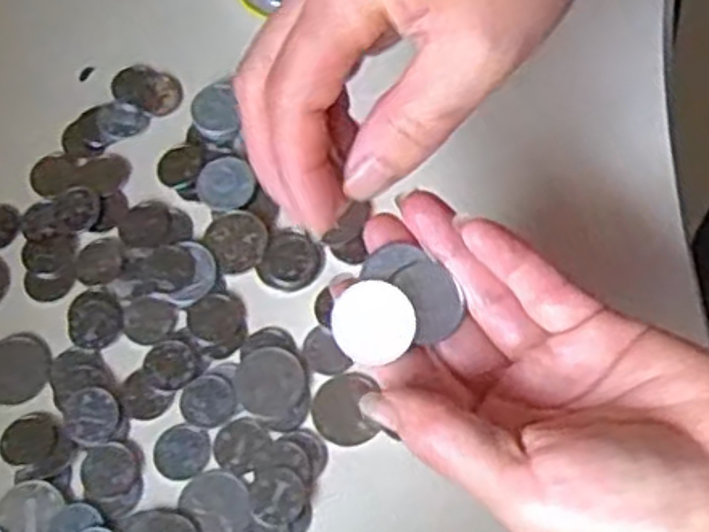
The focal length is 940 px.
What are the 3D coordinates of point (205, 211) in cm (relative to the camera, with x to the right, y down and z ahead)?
(-5.6, -2.0, 35.3)

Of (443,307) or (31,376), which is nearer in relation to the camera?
(443,307)

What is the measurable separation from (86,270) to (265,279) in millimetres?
66

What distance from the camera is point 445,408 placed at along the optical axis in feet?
0.822

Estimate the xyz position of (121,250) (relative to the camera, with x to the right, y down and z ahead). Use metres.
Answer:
(-0.086, -0.006, 0.347)

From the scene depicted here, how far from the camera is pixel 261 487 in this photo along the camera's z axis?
12.22 inches

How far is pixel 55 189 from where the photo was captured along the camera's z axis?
14.10 inches

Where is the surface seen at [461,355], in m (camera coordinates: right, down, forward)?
(0.032, 0.027, 0.286)

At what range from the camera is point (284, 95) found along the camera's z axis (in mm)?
246

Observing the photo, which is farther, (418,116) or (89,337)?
(89,337)

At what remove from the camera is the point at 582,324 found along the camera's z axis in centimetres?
27.1

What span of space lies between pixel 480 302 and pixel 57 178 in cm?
17.6

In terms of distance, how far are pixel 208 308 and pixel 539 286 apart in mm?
123

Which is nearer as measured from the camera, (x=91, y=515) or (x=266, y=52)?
(x=266, y=52)

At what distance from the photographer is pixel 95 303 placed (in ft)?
1.112

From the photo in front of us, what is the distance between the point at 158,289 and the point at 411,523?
121 mm

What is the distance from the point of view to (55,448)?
0.319 m

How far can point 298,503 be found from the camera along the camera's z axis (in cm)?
30.8

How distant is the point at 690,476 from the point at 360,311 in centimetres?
10.1

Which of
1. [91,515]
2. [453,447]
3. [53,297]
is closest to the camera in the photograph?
[453,447]

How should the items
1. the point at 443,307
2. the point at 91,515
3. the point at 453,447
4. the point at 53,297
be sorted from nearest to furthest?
1. the point at 453,447
2. the point at 443,307
3. the point at 91,515
4. the point at 53,297

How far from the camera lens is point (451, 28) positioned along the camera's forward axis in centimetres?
23.7

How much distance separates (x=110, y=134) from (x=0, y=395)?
0.351 feet
